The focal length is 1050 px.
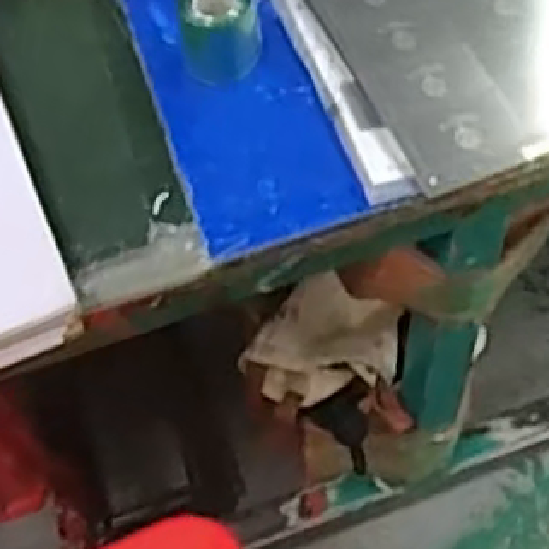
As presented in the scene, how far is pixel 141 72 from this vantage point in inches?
33.22

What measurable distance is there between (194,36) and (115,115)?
0.286 feet

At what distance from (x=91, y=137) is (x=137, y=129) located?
0.036 m

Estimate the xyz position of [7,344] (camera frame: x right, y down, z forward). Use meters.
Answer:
(-0.174, 0.045, 0.699)

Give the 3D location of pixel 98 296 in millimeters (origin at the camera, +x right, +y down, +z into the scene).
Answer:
(-123, 15, 743)

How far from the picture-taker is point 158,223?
0.766 meters

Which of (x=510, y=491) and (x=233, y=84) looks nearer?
(x=233, y=84)

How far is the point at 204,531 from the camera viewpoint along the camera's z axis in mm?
962

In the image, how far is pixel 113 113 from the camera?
0.819 metres

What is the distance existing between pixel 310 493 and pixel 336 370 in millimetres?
229

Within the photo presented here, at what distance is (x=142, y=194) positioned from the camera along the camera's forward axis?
0.779 metres

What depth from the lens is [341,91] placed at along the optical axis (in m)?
0.814

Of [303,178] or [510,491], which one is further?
[510,491]

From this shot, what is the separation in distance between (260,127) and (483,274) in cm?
25.7

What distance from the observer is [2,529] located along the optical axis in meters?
1.500

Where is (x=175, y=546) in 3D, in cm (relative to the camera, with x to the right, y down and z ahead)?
(-8.7, 23.7, 96.0)

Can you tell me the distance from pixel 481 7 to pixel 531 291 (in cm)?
87.3

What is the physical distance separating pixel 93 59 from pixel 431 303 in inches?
14.57

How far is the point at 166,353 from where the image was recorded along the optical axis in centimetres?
148.3

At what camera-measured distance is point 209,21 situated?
31.50 inches
